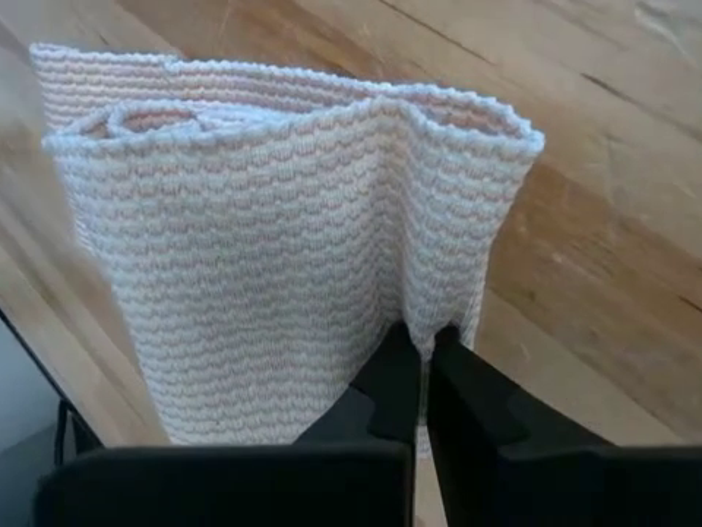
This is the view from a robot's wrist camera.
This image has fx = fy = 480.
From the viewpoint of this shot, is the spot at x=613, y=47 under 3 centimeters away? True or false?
false

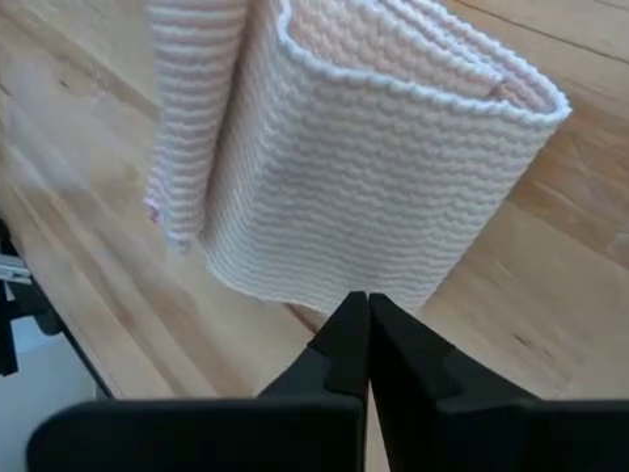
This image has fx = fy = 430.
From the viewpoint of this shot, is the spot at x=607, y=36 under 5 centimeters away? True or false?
false

